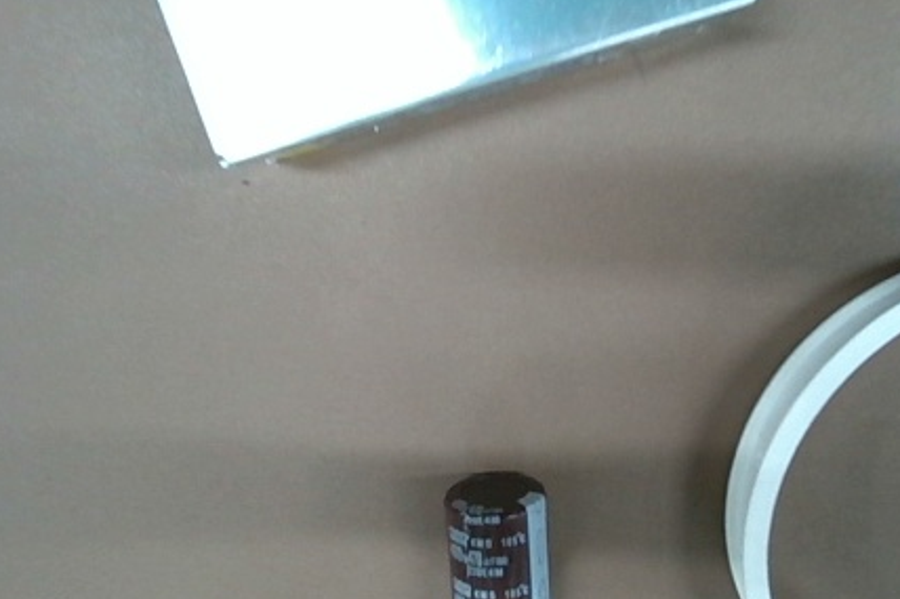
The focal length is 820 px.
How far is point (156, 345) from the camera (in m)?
0.243
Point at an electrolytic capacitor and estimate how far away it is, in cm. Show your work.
Location: (499, 562)
Opposite edges: (448, 567), (549, 559)
Apparent size = sqrt((549 - 448)^2 + (567 - 559)^2) = 101 px
Real size: about 2.9 cm
Depth = focal length * real size / apparent size = 820 * 2.9 / 101 = 23.5 cm
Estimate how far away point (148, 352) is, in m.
0.243
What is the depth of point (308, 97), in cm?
18.6
